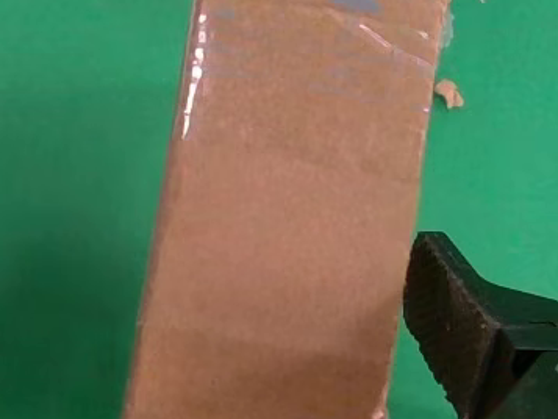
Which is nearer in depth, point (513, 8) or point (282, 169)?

Point (282, 169), it seems.

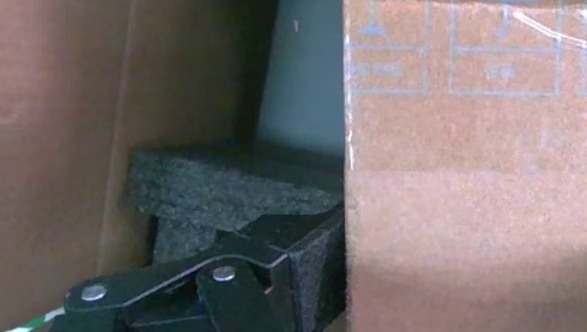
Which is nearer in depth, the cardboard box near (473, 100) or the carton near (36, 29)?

The cardboard box, it seems.

